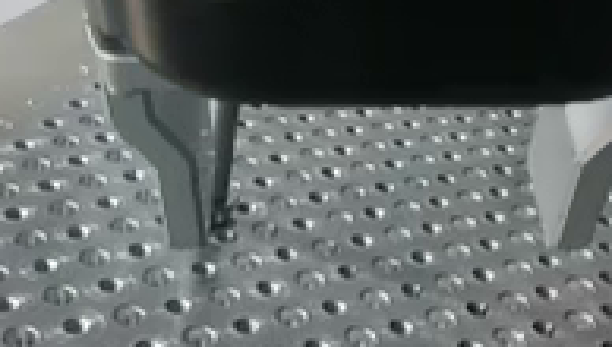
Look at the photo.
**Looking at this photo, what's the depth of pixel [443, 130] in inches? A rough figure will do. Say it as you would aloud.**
Sixteen inches.

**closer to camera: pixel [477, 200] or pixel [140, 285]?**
Pixel [140, 285].

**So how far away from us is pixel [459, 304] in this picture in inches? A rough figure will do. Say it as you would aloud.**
Eleven inches.

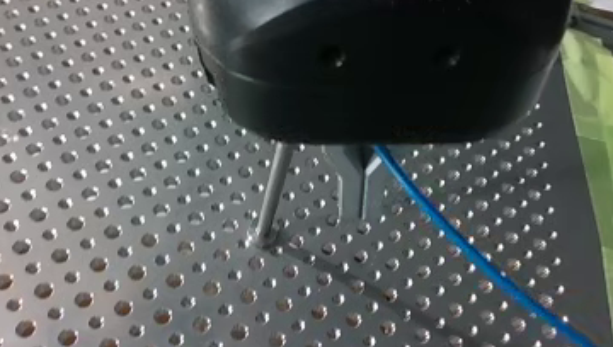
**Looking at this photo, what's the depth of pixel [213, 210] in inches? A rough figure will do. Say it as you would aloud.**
Twelve inches.

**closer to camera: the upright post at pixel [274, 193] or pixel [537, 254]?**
The upright post at pixel [274, 193].

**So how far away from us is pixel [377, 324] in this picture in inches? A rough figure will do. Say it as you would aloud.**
Eleven inches.

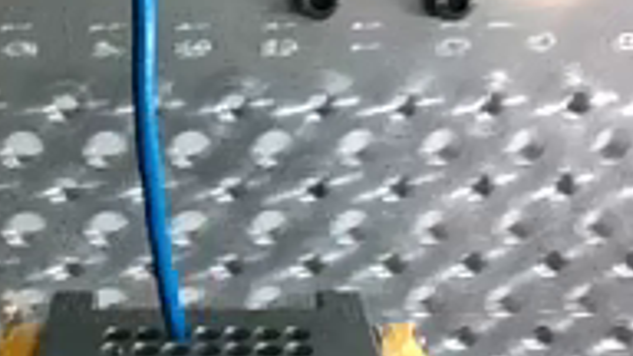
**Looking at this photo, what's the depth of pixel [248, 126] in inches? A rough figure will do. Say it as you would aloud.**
Nine inches.

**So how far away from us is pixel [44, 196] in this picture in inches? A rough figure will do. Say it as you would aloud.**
Nine inches.

